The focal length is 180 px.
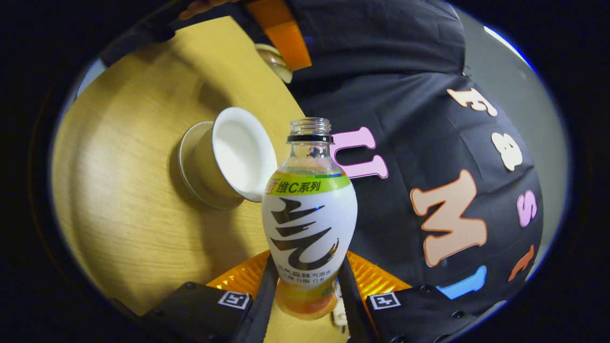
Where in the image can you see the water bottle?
(309, 216)

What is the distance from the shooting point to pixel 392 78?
2.486 feet

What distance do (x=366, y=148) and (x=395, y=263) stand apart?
57.1 cm

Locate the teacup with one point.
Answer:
[228,159]

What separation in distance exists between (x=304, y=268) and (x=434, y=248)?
67.6 centimetres

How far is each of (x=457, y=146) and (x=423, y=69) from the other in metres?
0.638

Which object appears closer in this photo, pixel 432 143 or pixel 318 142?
pixel 318 142

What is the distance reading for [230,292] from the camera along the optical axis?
0.064 meters

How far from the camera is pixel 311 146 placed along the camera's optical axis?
9.9 centimetres

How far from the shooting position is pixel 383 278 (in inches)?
3.26

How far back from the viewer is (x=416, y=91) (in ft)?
2.316

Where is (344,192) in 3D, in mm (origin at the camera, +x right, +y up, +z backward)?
(21, -13, -91)

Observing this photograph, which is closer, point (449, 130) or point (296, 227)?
point (296, 227)

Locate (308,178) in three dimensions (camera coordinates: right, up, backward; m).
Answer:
(0.002, -0.004, -0.089)

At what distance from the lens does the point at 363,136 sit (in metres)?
0.754

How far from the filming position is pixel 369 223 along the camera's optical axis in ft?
2.072

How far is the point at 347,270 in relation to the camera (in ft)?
0.321

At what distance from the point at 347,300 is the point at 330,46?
1.101m

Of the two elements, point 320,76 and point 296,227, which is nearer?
point 296,227
